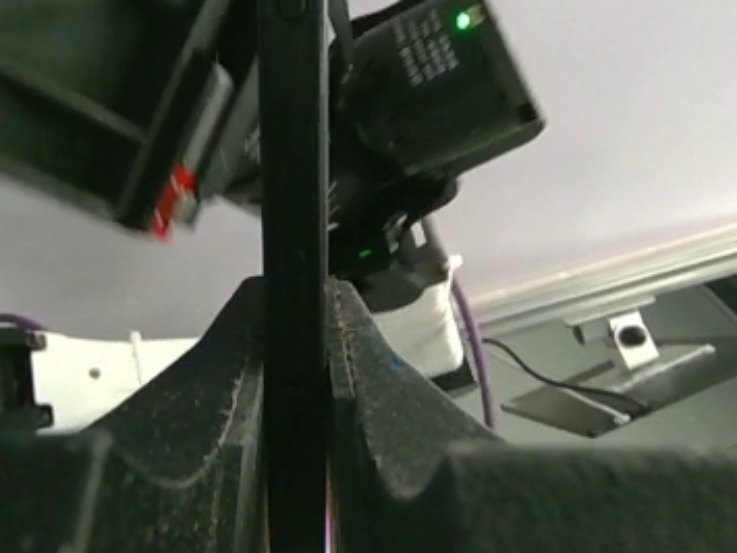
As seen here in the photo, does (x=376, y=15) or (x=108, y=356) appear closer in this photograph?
(x=376, y=15)

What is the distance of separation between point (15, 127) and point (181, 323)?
0.657m

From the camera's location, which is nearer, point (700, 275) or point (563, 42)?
point (563, 42)

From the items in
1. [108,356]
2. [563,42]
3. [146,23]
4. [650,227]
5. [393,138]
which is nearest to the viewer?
[146,23]

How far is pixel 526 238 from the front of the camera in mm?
856

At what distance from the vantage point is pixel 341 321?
0.387 feet

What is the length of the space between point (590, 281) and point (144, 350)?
52.4 centimetres

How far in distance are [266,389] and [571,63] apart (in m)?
0.697

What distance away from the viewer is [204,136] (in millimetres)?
219

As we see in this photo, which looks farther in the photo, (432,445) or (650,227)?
(650,227)

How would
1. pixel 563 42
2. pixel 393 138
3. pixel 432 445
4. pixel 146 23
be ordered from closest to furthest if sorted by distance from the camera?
pixel 432 445
pixel 146 23
pixel 393 138
pixel 563 42

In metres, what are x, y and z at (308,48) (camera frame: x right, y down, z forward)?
(-0.007, -0.027, 0.094)

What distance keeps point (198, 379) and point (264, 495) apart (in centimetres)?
2.1

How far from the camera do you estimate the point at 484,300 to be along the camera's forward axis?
87.8cm

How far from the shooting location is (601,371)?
0.924m

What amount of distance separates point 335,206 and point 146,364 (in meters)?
0.251

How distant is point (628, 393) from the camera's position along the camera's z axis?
2.686 ft

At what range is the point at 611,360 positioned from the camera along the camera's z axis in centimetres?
91.8

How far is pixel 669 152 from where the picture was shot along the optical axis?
2.698 ft

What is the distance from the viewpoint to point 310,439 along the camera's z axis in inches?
4.24

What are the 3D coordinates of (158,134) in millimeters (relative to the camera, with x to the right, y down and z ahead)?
(-56, -38, 212)

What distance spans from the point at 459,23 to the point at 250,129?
3.18 inches

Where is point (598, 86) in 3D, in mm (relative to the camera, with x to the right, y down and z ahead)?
(214, -177, 760)
